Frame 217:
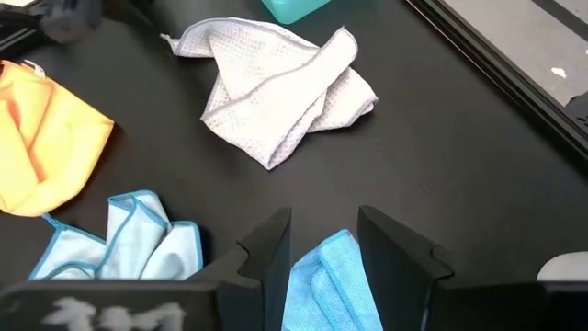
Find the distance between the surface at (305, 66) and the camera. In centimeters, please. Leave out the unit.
38.9

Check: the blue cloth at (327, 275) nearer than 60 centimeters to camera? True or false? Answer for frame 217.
true

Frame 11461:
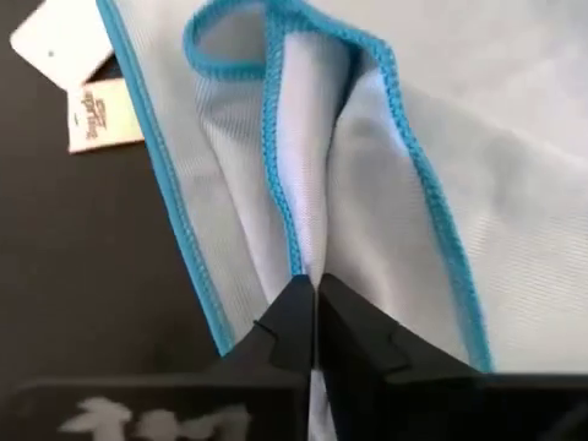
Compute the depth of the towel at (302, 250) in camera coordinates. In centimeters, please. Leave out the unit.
11.3

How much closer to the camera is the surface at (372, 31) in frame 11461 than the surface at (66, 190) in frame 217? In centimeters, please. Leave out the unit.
23.4

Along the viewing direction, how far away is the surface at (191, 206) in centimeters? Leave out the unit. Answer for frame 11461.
13.4

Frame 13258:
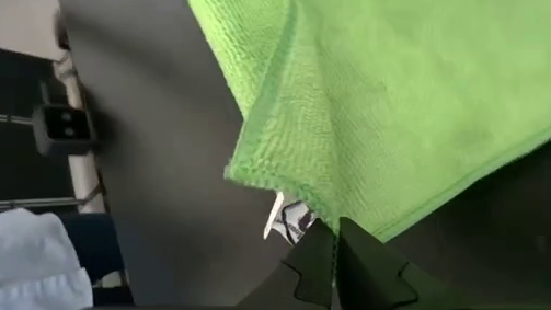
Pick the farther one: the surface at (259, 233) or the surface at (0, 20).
surface at (0, 20)

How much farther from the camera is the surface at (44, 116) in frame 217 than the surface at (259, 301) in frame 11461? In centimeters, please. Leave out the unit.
31.1

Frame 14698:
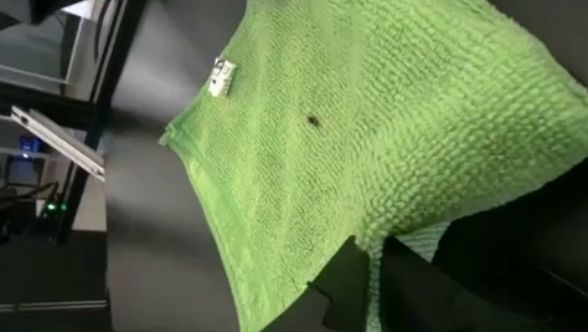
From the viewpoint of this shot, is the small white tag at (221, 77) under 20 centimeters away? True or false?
false

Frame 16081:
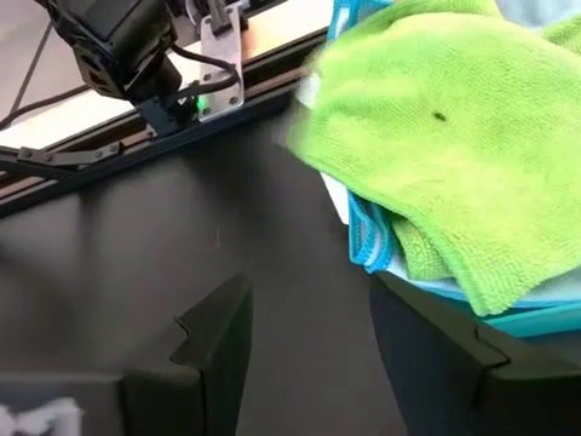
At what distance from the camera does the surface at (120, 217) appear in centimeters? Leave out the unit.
39.3

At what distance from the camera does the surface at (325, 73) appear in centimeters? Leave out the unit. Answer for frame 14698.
17.2

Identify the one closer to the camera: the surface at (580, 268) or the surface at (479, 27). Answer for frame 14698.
surface at (580, 268)

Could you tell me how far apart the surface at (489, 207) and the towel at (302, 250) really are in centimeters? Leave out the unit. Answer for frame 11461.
6.8

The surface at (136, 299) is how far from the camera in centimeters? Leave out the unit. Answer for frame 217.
3.5

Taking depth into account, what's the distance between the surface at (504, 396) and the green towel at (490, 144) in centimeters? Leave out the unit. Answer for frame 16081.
18.5

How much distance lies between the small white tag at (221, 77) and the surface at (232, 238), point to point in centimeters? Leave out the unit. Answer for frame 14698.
10.0

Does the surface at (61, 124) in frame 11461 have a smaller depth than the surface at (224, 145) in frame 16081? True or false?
true

